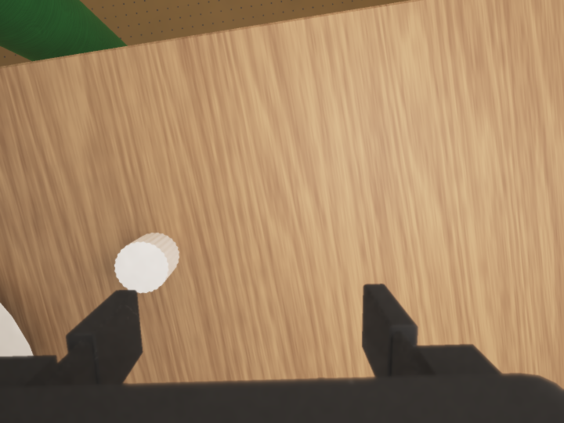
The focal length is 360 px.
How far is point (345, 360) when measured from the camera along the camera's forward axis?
27.3cm

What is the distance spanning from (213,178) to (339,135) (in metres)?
0.093

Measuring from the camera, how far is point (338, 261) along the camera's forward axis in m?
0.263

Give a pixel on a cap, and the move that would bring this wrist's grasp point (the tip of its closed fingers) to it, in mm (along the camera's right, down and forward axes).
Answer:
[146,262], offset (-72, -7, 92)

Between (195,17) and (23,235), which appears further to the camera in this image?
(195,17)

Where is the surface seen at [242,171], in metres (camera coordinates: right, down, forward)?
(-0.027, -0.028, 0.250)

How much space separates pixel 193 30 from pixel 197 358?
79.4 cm

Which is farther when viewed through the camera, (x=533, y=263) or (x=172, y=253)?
(x=533, y=263)

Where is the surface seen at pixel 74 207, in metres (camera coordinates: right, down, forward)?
(-0.141, -0.002, 0.245)

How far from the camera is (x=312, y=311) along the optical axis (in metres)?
0.266

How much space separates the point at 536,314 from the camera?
279 mm

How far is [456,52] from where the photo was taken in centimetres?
25.1

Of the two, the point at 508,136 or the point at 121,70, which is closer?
the point at 121,70

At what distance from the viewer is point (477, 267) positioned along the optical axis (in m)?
0.271

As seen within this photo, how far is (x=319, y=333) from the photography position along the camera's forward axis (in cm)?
26.9

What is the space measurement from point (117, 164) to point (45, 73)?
7.2 centimetres

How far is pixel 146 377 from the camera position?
0.263m
